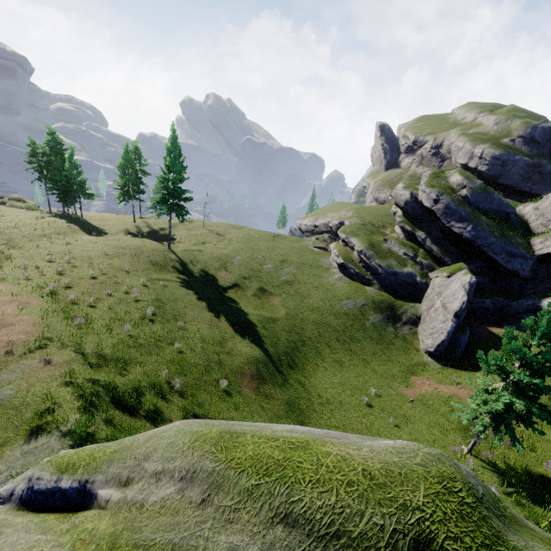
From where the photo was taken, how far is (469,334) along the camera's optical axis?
29.2 m

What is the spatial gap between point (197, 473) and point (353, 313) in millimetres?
31525

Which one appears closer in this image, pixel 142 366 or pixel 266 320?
pixel 142 366

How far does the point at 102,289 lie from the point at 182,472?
26163 mm

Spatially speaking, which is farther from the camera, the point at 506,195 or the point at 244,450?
the point at 506,195

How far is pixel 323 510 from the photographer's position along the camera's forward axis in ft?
6.13

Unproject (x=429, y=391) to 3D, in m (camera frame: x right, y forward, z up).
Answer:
(13.25, 23.75, -9.98)

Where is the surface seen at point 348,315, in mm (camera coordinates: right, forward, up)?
(8483, 32125, -4668)

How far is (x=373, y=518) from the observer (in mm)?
1756

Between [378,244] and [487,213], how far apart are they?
12304 millimetres

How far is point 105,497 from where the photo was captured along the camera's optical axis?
2.99m

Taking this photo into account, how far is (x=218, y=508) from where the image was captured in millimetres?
2197

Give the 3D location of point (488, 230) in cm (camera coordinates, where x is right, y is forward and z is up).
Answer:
(2338, 3023, 496)

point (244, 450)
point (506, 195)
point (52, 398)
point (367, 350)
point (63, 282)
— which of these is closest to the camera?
point (244, 450)

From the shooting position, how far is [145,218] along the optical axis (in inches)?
2280

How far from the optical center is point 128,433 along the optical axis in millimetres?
11570

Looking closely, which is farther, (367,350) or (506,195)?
(506,195)

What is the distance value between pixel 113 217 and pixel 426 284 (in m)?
53.6

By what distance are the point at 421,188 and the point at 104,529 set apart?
40.4 meters

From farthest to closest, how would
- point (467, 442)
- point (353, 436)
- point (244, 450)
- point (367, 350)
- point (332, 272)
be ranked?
point (332, 272) > point (367, 350) > point (467, 442) > point (353, 436) > point (244, 450)

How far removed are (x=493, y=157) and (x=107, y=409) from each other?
6170 centimetres

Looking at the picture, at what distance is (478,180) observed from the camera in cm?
3294

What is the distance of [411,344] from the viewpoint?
29938 mm
